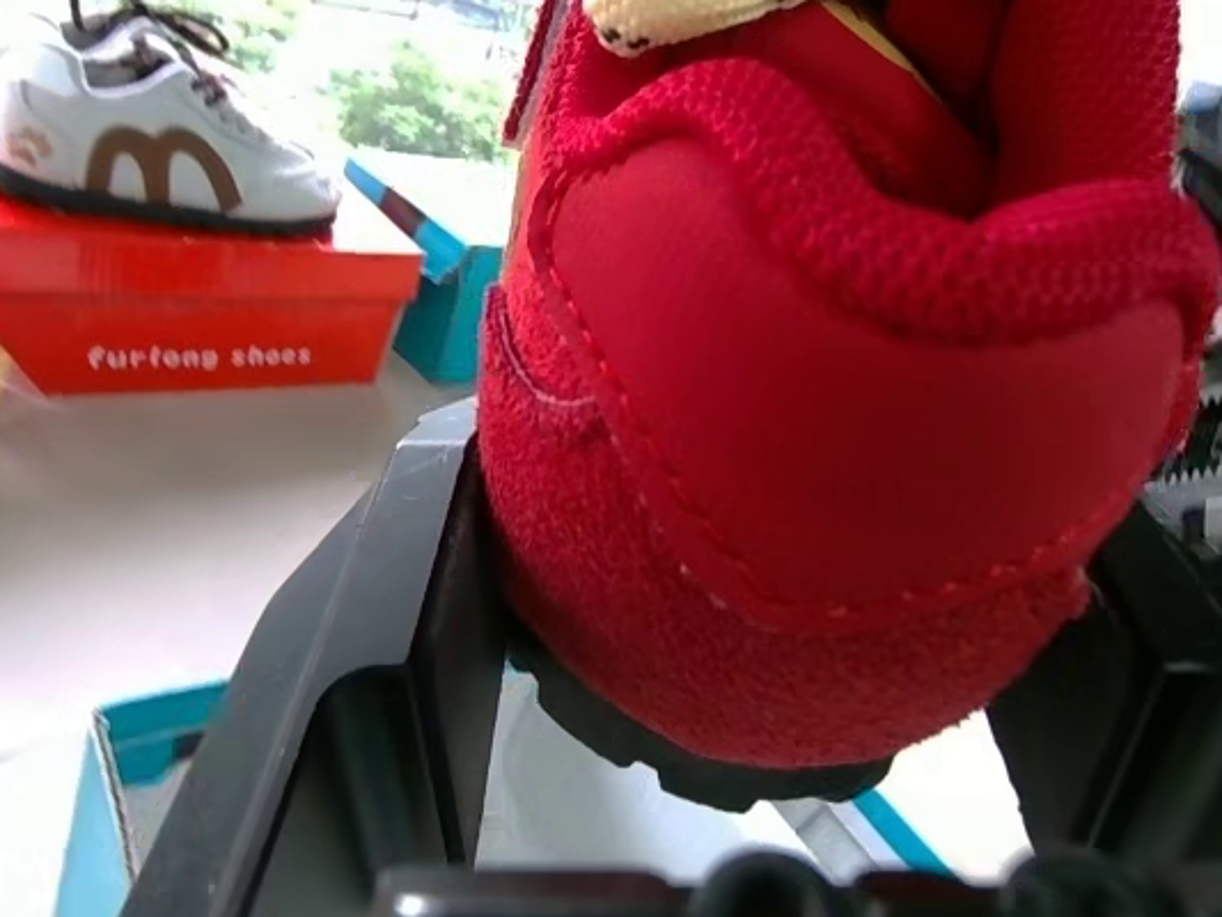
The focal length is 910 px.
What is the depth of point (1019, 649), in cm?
6.6
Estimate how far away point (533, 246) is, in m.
0.07
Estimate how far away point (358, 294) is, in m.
0.42
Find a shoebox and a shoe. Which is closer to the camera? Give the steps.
Shoebox: pixel (102, 303), depth ≈ 34.4 cm
Shoe: pixel (840, 372), depth ≈ 5.5 cm
Compare the depths: 5.5 < 34.4
Closer: shoe
